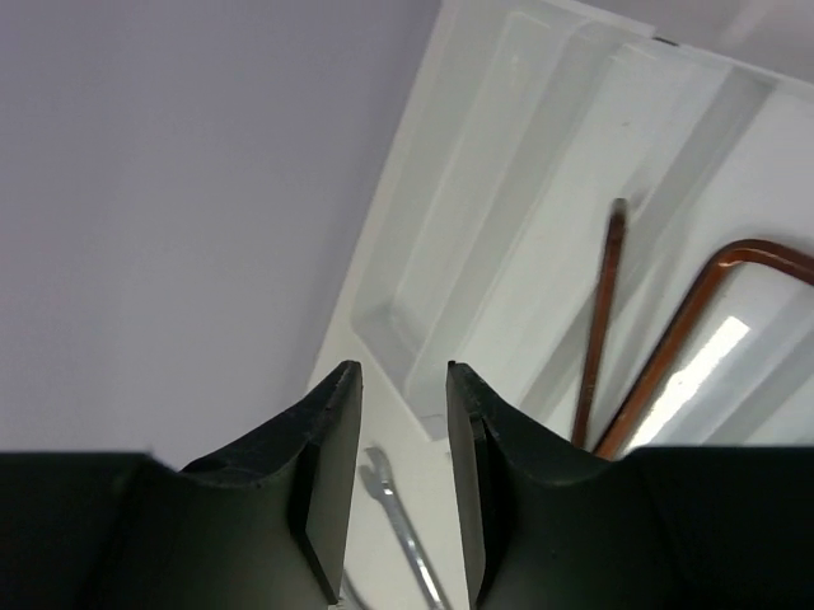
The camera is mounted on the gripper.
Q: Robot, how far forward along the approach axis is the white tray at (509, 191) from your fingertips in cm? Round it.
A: 16 cm
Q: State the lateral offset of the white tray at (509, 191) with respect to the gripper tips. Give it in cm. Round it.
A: 6 cm right
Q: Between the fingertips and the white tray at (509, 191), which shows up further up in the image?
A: the white tray at (509, 191)
